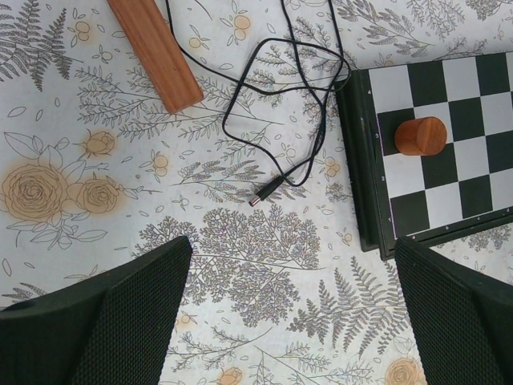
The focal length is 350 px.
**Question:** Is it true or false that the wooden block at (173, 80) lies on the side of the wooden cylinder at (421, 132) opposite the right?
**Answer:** true

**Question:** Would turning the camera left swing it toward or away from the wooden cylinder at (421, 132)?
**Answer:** away from

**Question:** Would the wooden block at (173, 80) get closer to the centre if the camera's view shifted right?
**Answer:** no

